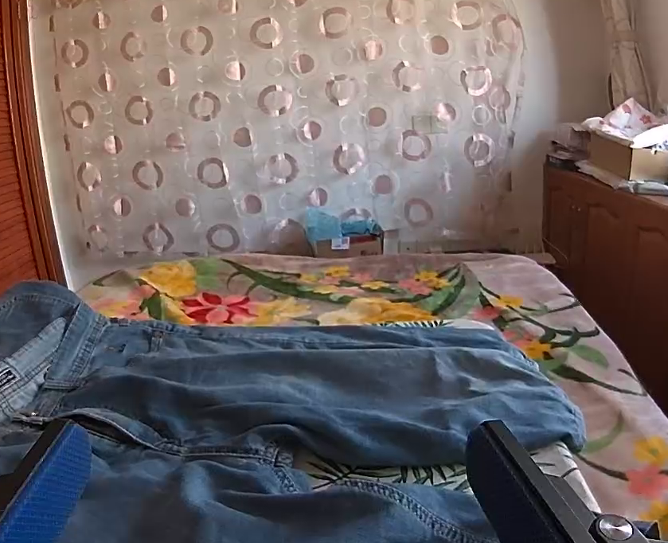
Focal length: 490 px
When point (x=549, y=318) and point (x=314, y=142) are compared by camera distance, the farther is point (x=314, y=142).
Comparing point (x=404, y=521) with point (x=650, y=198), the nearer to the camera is point (x=404, y=521).
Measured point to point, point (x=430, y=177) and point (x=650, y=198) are 1.02 m apart.
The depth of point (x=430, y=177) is 2.17 m.
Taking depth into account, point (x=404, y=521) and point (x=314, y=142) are 2.05 m apart.
